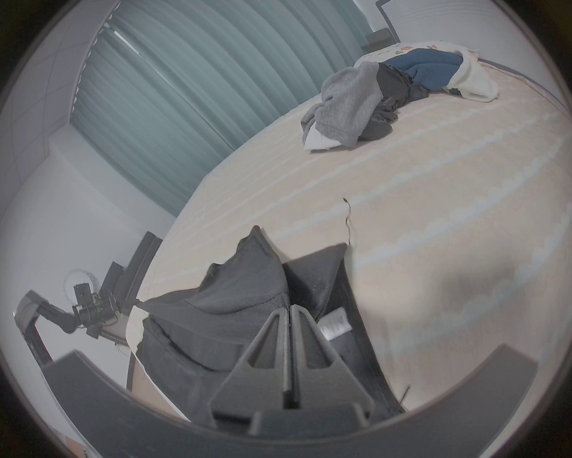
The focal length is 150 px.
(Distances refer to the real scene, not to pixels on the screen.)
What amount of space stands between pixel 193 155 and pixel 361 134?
1739mm

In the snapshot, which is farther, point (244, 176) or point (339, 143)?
point (244, 176)

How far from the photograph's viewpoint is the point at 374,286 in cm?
11.8

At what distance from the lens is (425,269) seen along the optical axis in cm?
9.8

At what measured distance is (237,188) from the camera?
49.7 centimetres

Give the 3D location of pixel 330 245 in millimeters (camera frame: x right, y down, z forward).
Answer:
(50, 18, 167)

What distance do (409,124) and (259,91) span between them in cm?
130.2

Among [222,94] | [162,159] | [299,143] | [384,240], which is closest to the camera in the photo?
[384,240]

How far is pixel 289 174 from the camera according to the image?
0.322m

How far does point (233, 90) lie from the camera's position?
37.88 inches

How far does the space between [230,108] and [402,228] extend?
153.5 centimetres

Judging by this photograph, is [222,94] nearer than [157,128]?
Yes

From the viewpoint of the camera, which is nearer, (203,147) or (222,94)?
(222,94)

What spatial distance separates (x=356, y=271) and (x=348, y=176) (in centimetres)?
14.4

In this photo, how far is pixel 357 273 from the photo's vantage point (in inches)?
5.27

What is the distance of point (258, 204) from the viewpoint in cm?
32.5

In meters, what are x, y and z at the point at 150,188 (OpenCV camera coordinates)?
(-1.886, -0.568, 1.684)

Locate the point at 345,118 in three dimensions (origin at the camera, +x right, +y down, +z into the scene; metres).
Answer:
(0.098, -0.180, 0.208)

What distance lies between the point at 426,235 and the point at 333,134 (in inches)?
8.61

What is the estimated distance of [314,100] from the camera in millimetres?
779

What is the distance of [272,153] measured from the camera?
507 millimetres

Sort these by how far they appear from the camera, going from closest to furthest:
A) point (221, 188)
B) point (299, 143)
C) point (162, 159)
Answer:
point (299, 143) → point (221, 188) → point (162, 159)

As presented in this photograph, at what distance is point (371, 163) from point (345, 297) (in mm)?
190
